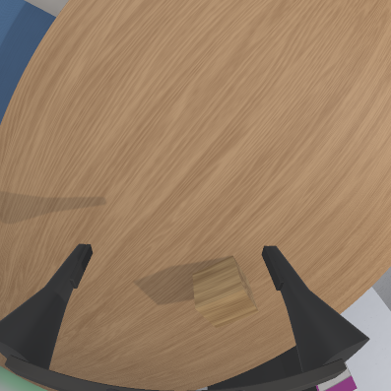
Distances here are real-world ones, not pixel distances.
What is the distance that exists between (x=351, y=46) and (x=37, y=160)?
0.34 metres

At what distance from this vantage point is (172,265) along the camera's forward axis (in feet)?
0.82

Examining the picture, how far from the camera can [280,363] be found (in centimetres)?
115.6

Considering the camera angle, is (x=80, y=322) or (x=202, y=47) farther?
(x=80, y=322)

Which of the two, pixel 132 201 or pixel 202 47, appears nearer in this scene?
pixel 202 47

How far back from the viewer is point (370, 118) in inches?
7.57

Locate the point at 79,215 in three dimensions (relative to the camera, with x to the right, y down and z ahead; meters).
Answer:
(-0.119, 0.023, 0.212)

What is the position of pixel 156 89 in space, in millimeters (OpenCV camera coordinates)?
(-30, -86, 167)

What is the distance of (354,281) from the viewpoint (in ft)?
1.03

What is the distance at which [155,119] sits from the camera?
0.18 meters

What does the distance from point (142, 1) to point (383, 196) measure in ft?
1.19

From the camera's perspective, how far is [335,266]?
28.5 cm

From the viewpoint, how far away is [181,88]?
0.17m

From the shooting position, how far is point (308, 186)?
0.22m

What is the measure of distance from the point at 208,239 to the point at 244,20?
211mm

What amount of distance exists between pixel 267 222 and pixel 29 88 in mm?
275

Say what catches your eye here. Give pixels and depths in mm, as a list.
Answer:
- cube (223,292): 211 mm
